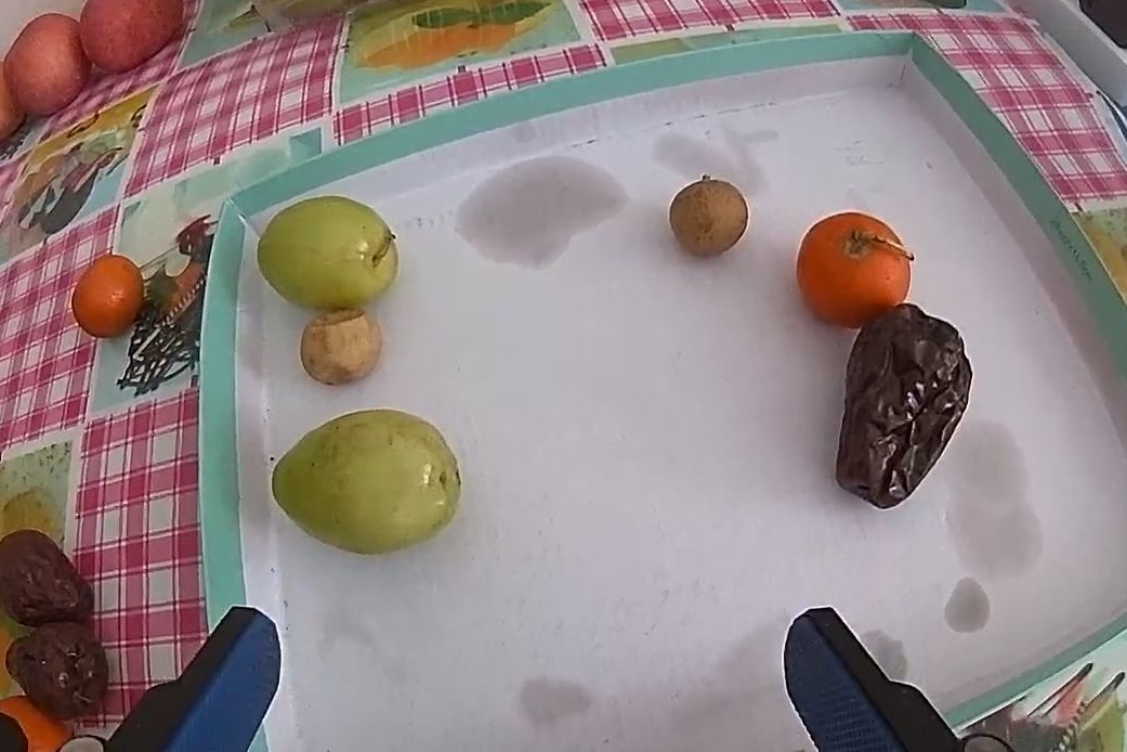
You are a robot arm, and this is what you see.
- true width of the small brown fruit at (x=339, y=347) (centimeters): 3
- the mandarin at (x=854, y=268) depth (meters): 0.17
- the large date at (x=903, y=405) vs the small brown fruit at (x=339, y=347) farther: small brown fruit
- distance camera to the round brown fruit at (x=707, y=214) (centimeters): 19
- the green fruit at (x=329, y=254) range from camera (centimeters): 20
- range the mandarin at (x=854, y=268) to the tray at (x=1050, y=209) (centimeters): 10
